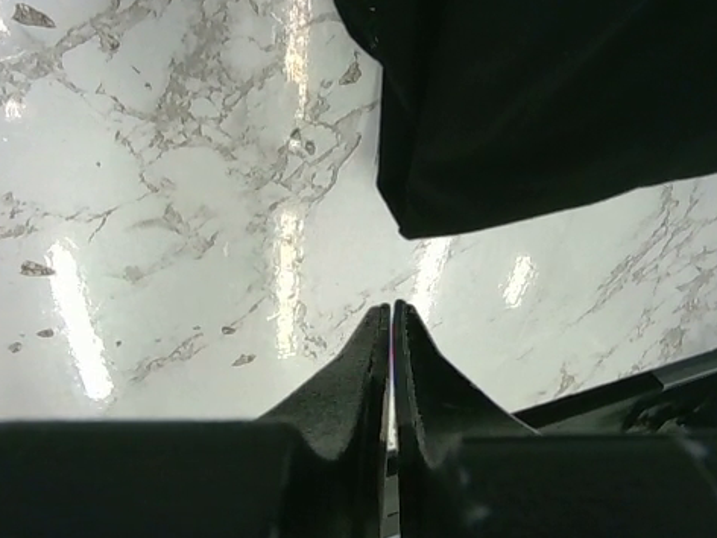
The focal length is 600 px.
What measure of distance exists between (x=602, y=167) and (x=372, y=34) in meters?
0.107

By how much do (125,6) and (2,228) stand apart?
0.085 meters

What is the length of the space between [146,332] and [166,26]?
131mm

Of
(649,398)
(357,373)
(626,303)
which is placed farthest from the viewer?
(649,398)

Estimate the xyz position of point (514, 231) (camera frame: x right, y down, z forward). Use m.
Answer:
(0.077, -0.018, 0.290)

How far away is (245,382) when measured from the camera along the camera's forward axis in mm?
302

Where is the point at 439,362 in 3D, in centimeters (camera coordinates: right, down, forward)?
(1.4, 1.6, 10.5)

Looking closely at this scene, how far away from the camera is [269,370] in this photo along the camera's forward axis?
0.989 feet

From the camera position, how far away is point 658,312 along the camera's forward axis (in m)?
0.418

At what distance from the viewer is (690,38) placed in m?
0.200

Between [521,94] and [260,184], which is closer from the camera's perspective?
[521,94]

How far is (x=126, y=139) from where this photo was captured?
188mm

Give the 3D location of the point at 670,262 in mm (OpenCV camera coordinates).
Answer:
(201, -4, 370)

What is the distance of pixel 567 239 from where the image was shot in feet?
1.017

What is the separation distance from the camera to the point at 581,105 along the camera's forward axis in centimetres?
20.3

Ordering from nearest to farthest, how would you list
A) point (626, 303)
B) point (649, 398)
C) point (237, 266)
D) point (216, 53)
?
point (216, 53) < point (237, 266) < point (626, 303) < point (649, 398)

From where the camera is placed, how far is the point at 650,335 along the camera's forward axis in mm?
441

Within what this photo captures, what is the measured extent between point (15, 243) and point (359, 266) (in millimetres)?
132

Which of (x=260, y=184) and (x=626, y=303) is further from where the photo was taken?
(x=626, y=303)

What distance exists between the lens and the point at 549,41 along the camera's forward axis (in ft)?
0.588

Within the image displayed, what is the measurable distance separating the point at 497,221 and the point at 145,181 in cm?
12.5

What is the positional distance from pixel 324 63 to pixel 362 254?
0.095m

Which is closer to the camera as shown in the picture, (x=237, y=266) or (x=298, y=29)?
(x=298, y=29)
